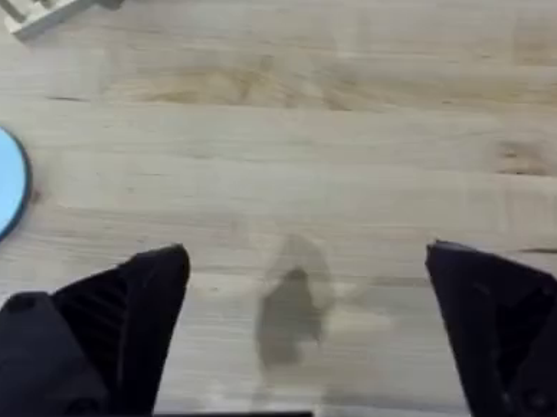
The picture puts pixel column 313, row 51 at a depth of 0.431 m.
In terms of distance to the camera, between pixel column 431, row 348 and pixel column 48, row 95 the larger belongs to pixel column 48, row 95.
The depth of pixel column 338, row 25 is 0.434 m.
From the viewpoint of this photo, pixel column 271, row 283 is 0.398 m away.
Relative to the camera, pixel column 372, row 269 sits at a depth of 0.392 m.
